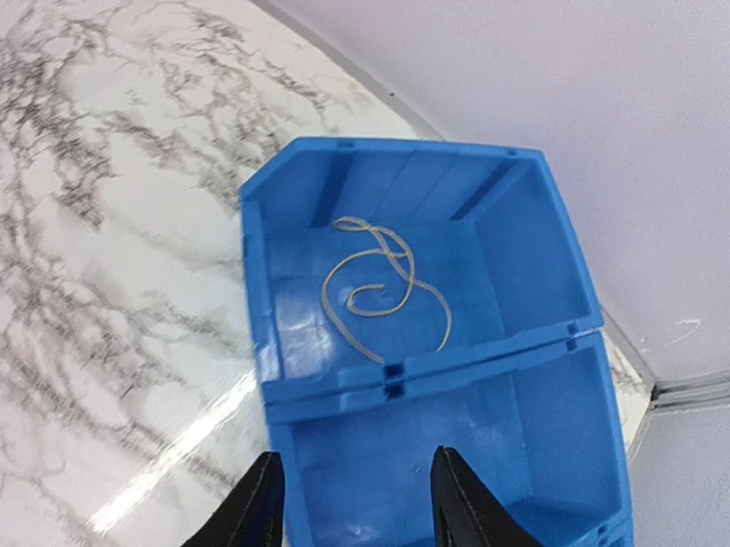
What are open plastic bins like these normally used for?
They are normally used for storing and sorting small items.
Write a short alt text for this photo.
Gripper above blue bins on a marbled surface
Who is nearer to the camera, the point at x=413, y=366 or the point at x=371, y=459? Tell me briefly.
The point at x=413, y=366, it seems.
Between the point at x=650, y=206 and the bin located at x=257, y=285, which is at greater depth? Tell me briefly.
The point at x=650, y=206 is farther.
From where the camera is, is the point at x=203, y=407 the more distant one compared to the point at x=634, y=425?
no
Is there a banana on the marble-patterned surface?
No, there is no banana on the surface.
